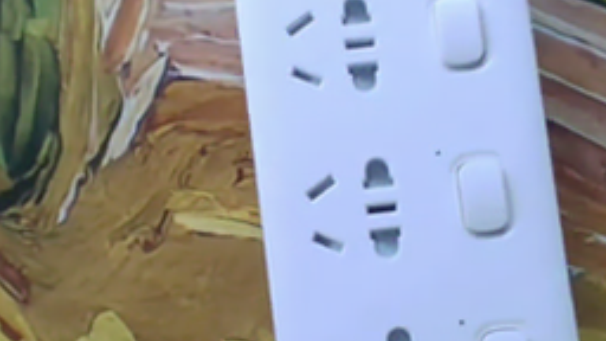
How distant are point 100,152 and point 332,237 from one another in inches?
2.93

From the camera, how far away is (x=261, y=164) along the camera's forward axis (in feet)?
0.853

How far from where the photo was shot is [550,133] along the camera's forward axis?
0.287m

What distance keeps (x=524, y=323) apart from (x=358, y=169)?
0.054m

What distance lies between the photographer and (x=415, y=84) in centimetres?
26.3

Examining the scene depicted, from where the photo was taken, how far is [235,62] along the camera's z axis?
0.294m

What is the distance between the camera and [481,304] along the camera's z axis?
252mm

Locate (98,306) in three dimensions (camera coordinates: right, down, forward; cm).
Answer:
(-5.4, 3.6, 28.5)

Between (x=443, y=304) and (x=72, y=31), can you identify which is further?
(x=72, y=31)

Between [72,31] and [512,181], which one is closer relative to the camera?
[512,181]

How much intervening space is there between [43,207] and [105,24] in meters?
0.053

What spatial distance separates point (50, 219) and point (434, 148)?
10.6 cm

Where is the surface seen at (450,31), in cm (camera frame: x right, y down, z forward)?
(3.6, -3.4, 26.3)

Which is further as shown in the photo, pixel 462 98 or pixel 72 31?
pixel 72 31

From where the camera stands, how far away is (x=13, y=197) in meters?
0.291

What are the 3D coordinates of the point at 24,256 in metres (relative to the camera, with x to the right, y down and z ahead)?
(-0.075, 0.023, 0.288)

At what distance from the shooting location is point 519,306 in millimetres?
252

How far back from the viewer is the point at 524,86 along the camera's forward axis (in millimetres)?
261

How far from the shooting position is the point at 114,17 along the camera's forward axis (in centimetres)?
29.8

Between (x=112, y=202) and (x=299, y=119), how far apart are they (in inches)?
2.41

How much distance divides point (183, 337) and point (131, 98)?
6.7 cm
